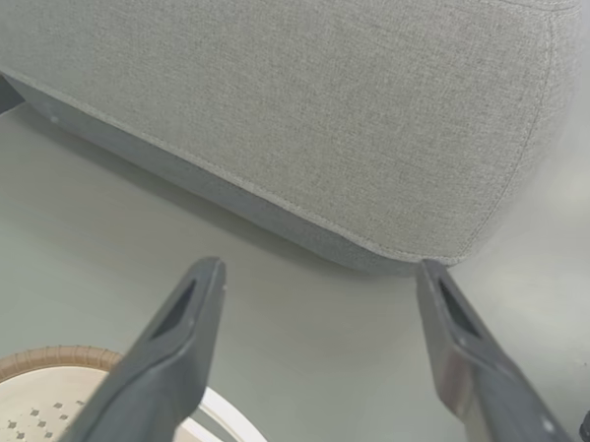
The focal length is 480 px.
Input: The point at (554, 163) closer than the point at (140, 418)? Return a boolean.
Output: False
Input: State how much farther from the camera the point at (490, 259) is than the point at (0, 291). [cm] Reply in plain English.
Output: About 14.5cm further away.
Input: camera to the point at (522, 279) distance pls
[cm] Reply in plain English.
Output: Somewhere near 56.7cm.
Input: Estimate, in the real 3D scene, the distance from the point at (522, 279) to the point at (554, 163). [cm] Reply in plain English.
Output: They're about 28.8cm apart.
Input: distance from camera to the point at (576, 331)? [cm] Reply in plain English.
Output: About 52.4cm.
Input: How far would I have to move to get from the point at (174, 328) to the point at (0, 291) in a straight line? [cm] Reply in plain English.
Output: Estimated: 43.0cm.
Input: how far away is the point at (174, 328) from the camera in this shot
[cm] Reply in plain English.
Output: Around 8.7cm.
